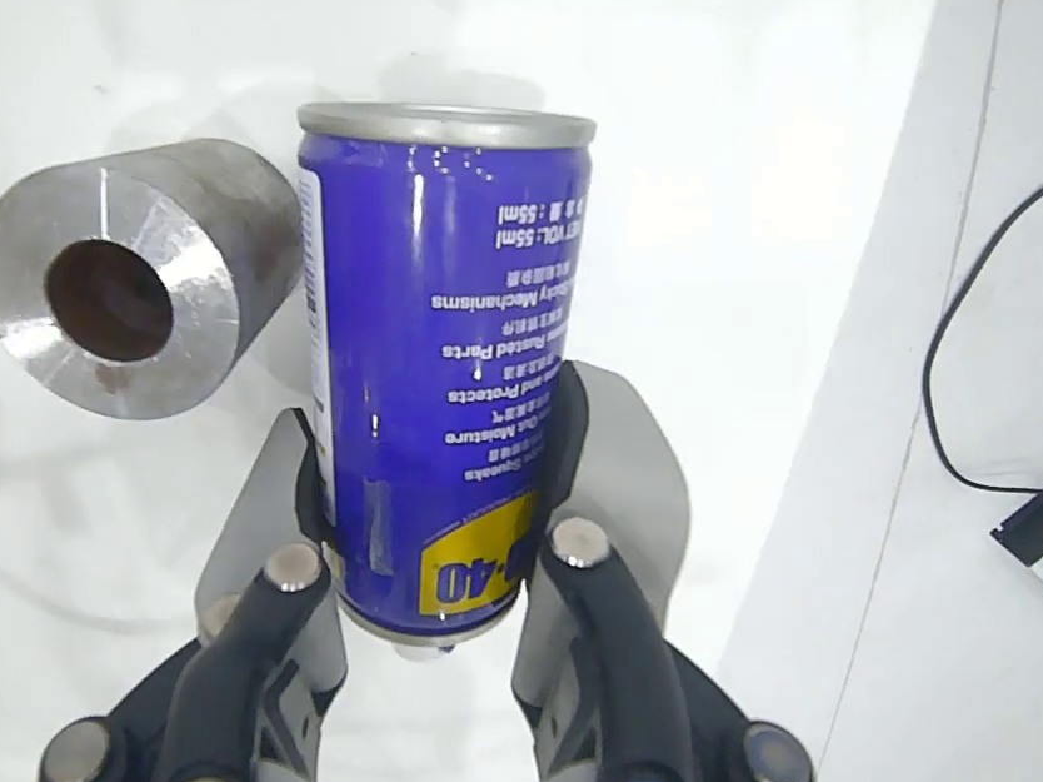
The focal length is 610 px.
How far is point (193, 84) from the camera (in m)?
0.116
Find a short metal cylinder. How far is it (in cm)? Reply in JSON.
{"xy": [129, 278], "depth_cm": 9.5}
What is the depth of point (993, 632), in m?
0.960
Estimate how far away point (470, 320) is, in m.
0.088
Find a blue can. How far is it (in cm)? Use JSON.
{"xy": [440, 219], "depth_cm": 7.7}
